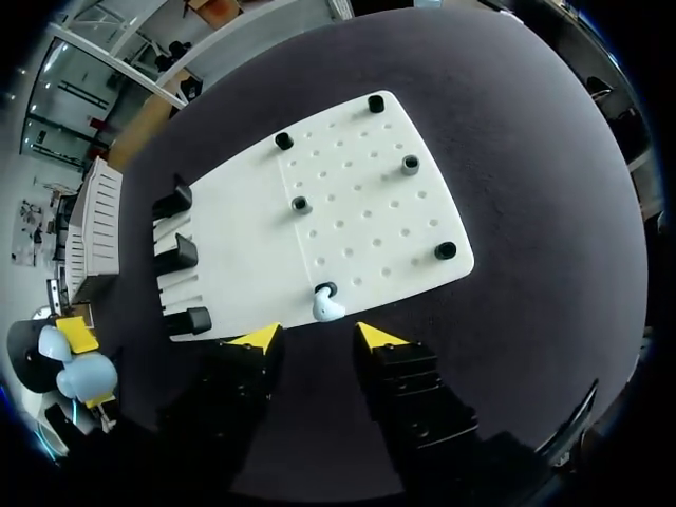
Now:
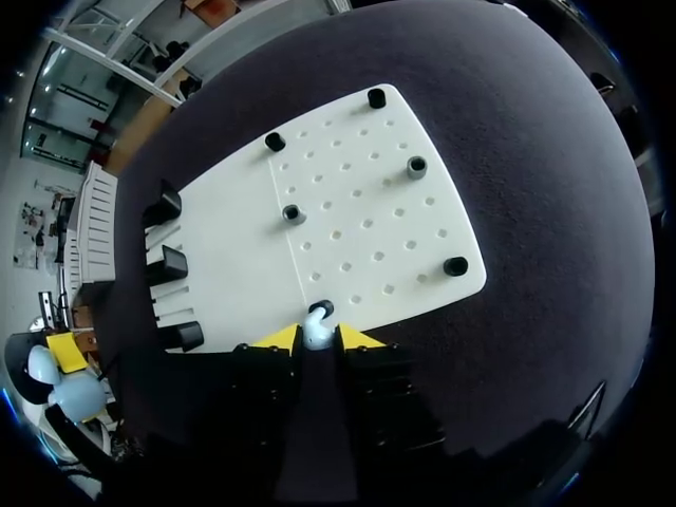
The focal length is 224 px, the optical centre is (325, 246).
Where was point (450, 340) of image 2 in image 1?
[443, 320]
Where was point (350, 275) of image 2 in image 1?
[351, 259]
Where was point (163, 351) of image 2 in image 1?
[168, 339]
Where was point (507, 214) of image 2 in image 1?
[493, 207]
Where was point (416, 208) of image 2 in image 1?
[410, 201]
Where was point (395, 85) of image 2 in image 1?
[393, 91]
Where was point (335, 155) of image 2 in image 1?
[338, 154]
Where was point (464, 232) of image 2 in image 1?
[453, 222]
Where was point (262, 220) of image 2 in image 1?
[271, 211]
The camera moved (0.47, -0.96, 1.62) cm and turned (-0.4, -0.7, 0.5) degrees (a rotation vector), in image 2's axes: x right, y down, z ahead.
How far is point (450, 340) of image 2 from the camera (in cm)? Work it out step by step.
In image 1: (443, 320)
Lens distortion: too large to triangulate
Depth ≈ 11.4 cm
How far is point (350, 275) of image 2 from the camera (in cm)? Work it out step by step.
In image 1: (351, 259)
Lens distortion: small
Without the rotation = (351, 259) rotated by (0.4, 0.7, -0.5) degrees = (354, 257)
Disparity in y = 257 − 275 = -18 px
Pixels from centre = 257 − 246 = 11 px
Depth = (focal length × move down − pixels from centre × move ahead) ÷ disparity = (224 × (-0.96) − 11 × 1.62) ÷ (-18) = (-215.04 − 17.82) ÷ (-18) = -232.86 ÷ (-18) = 12.9 cm
